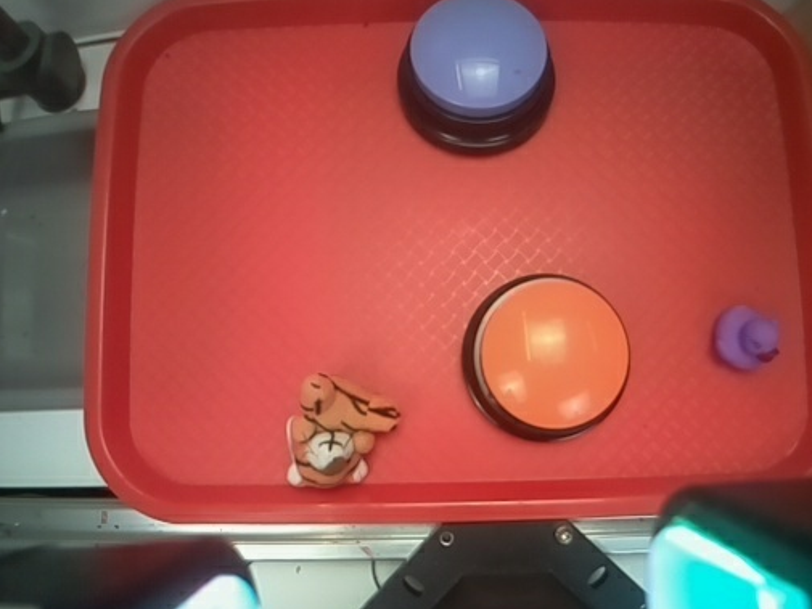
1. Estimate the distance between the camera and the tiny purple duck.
Around 27.7 centimetres.
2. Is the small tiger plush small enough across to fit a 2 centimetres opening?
no
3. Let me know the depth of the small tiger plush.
Approximately 26.6 centimetres.
